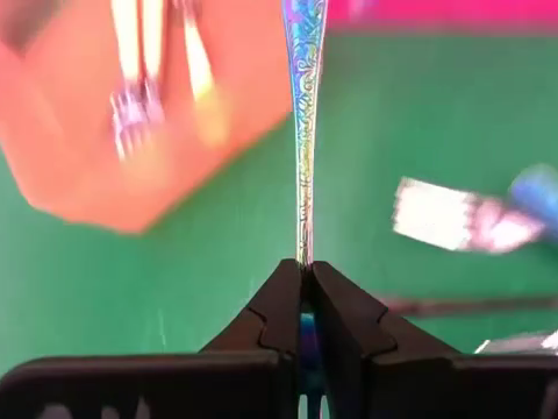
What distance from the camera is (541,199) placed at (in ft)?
0.61

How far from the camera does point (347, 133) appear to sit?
0.23 metres

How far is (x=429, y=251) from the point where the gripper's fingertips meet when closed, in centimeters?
10.8

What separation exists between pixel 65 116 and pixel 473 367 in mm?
328

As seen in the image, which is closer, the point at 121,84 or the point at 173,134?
the point at 173,134

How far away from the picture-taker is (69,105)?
0.29 meters

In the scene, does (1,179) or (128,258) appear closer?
(128,258)

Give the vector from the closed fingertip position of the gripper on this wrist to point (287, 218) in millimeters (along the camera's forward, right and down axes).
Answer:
(108, -3, -15)

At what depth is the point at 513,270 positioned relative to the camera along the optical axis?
0.592 ft

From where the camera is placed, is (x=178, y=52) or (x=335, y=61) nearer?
(x=335, y=61)

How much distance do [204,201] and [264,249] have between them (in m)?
0.05

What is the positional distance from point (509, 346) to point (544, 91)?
0.14 m

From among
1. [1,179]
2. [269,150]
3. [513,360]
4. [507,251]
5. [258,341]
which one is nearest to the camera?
[513,360]

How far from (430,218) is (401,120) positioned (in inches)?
2.51

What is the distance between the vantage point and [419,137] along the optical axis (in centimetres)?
21.8

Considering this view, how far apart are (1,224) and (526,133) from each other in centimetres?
34.5

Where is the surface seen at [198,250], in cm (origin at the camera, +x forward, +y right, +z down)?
(22.4, -4.8, 2.5)

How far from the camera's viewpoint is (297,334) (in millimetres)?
66

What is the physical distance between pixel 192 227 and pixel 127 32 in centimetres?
16.9

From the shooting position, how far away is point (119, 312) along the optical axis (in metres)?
0.22

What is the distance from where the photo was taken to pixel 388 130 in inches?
8.82

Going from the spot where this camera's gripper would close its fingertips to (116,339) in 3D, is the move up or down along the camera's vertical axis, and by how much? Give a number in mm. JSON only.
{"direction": "down", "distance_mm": 55}

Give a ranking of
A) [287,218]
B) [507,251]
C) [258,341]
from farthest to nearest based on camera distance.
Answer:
[287,218] > [507,251] > [258,341]

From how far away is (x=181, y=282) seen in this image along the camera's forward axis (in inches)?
8.58

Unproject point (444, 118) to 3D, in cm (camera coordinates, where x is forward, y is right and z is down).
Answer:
(21.9, 9.6, -5.3)

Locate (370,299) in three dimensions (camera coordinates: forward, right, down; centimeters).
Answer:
(8.0, 1.9, 1.9)

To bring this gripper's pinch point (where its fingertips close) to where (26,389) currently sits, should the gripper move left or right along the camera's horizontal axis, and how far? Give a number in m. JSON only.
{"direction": "left", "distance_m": 0.032}
